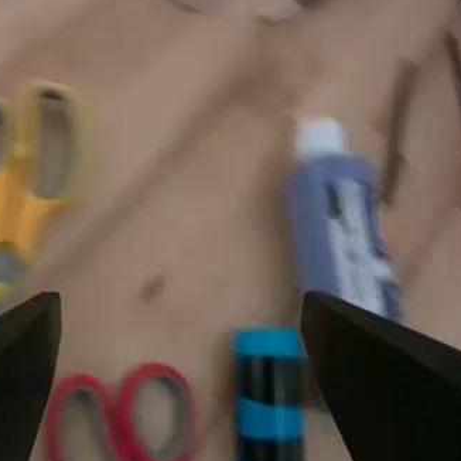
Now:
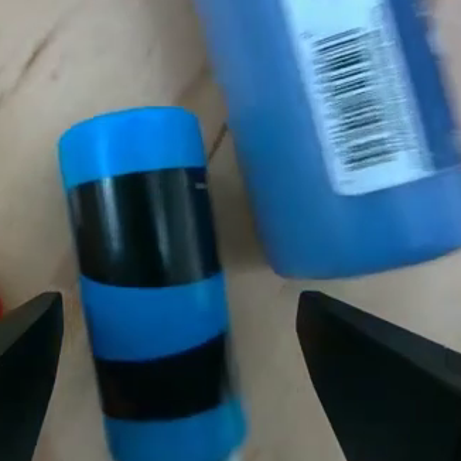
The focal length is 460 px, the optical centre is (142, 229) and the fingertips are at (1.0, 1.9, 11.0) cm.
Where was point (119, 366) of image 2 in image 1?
[250, 439]
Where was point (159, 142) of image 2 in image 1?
[280, 344]
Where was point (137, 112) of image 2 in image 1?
[272, 330]
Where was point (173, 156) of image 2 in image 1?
[284, 352]
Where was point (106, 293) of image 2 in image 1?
[249, 404]
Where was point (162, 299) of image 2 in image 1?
[273, 411]
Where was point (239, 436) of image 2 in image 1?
out of view
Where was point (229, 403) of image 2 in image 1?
out of view
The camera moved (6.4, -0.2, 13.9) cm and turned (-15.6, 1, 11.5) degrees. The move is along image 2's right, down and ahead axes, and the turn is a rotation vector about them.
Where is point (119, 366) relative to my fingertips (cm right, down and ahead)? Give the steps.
Same point in image 1: (250, 439)
Lens distortion: small
Corrected for the turn = (250, 439) rotated by (15.6, -1, -11.5) degrees = (259, 279)
Shift in x = 259 - 119 = 140 px
Pixels from centre = 259 - 142 = 117 px
Depth = (focal length × move right - pixels from centre × move ahead) / shift = (460 × 6.4 - 117 × 13.9) / 140 = (2944 - 1626.3) / 140 = 1317.7 / 140 = 9.4 cm
Right of the camera = (x - centre x) × depth / focal length = (119 - 142) × 9.4 / 460 = -0.5 cm
Down from the camera = (y - centre y) × depth / focal length = (366 - 229) × 9.4 / 460 = 2.8 cm
Offset = (right, down, depth) - fingertips = (-0.5, 2.8, 9.4) - (1.0, 1.9, 11.0) = (-1.5, 0.9, -1.6) cm
Between the fingers? yes
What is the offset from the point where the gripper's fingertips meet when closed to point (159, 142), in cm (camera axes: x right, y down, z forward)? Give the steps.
Same point in image 1: (280, 344)
Lens distortion: small
Corrected for the turn = (280, 344) rotated by (15.6, -1, -11.5) degrees = (276, 189)
Shift in x = 276 - 159 = 117 px
Pixels from centre = 276 - 142 = 134 px
Depth = (focal length × move right - pixels from centre × move ahead) / shift = (460 × 6.4 - 134 × 13.9) / 117 = (2944 - 1862.6) / 117 = 1081.4 / 117 = 9.2 cm
Right of the camera = (x - centre x) × depth / focal length = (159 - 142) × 9.2 / 460 = 0.3 cm
Down from the camera = (y - centre y) × depth / focal length = (142 - 229) × 9.2 / 460 = -1.7 cm
Offset = (right, down, depth) - fingertips = (0.3, -1.7, 9.2) - (1.0, 1.9, 11.0) = (-0.7, -3.6, -1.8) cm
Between the fingers? no
